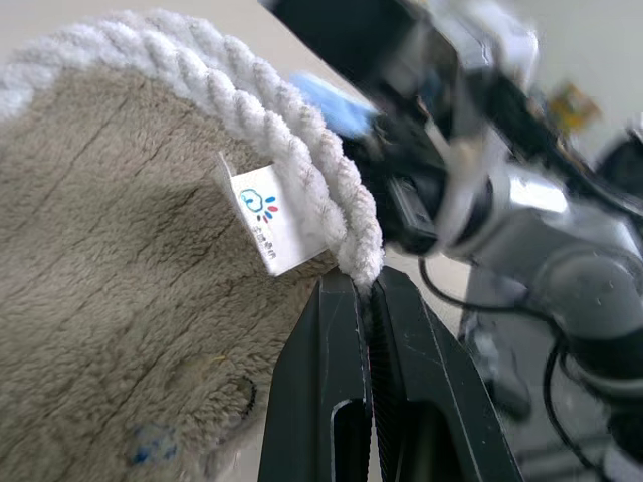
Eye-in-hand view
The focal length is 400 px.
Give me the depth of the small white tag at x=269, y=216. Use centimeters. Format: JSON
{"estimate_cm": 9.9}
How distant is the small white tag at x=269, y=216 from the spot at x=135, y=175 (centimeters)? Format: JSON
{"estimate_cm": 3.8}
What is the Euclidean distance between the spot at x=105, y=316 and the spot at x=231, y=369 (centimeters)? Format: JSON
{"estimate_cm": 3.3}
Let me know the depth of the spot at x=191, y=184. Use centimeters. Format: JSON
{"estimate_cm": 10.5}
